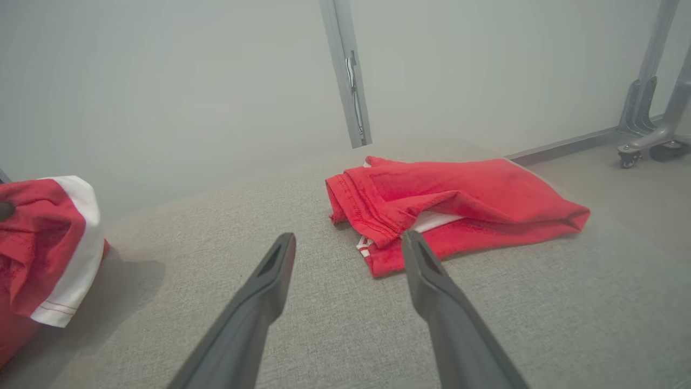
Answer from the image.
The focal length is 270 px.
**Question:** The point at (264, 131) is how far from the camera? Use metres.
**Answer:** 0.761 metres

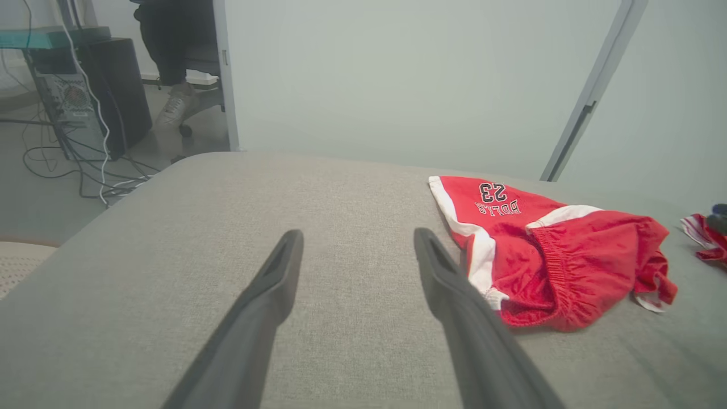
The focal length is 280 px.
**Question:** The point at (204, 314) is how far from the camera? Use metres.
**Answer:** 0.236 metres

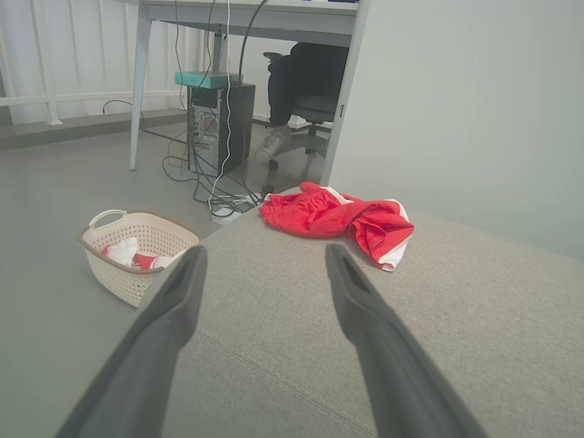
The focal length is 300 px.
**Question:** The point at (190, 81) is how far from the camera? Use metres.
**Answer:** 1.342 metres

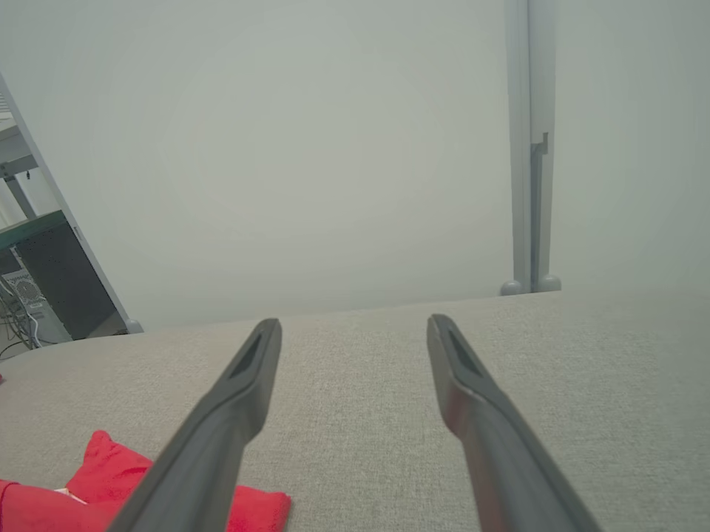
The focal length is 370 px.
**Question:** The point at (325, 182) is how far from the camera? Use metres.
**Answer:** 0.728 metres

